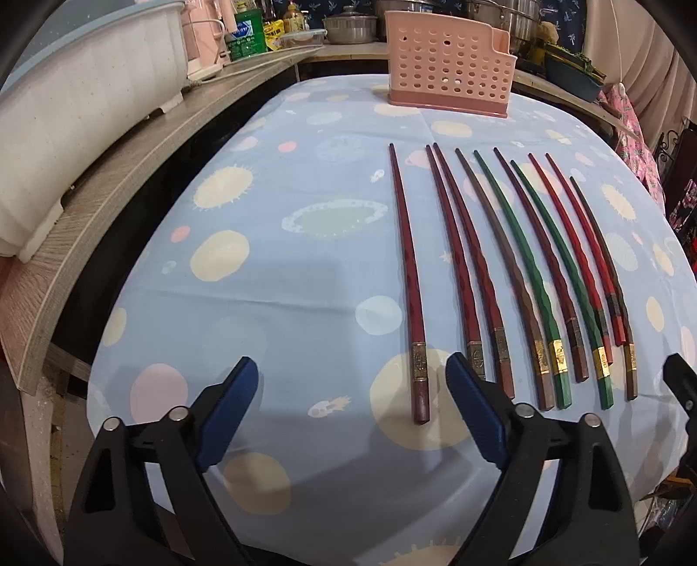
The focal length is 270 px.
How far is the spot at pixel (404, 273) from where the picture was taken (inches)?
I'd estimate 6.1 inches.
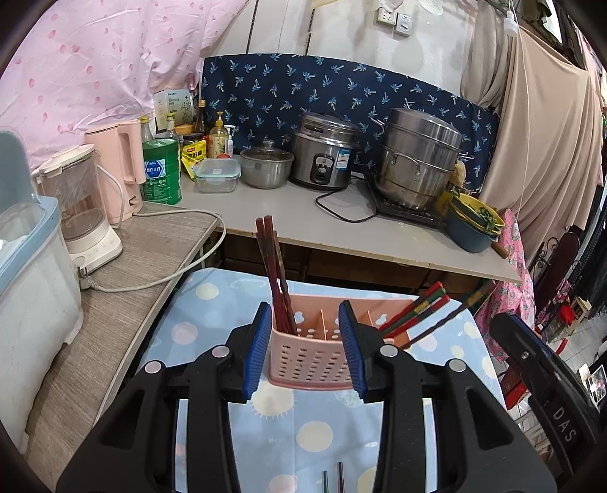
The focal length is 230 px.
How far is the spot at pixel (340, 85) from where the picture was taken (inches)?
I'd estimate 31.9 inches.
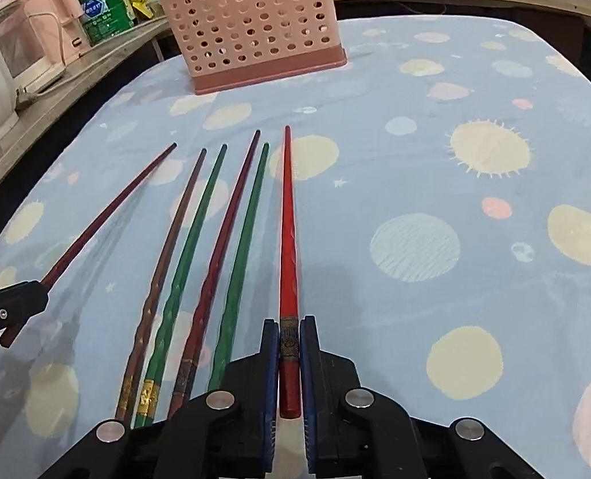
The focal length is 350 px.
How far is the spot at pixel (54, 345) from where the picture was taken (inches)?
I'd estimate 7.6 inches.
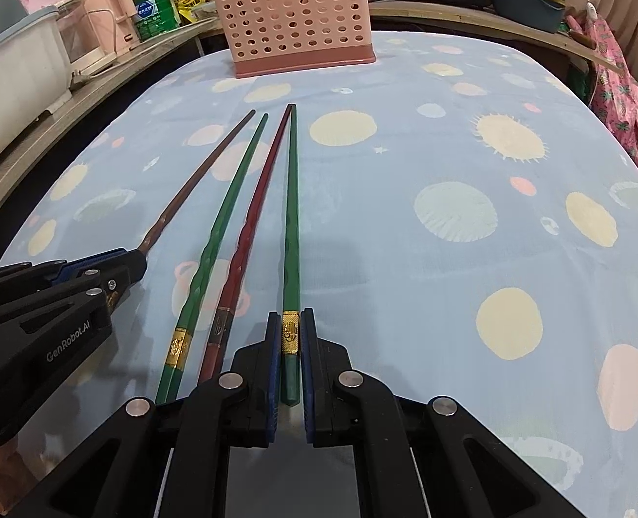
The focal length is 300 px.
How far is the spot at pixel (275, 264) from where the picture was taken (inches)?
I'd estimate 5.9 inches.
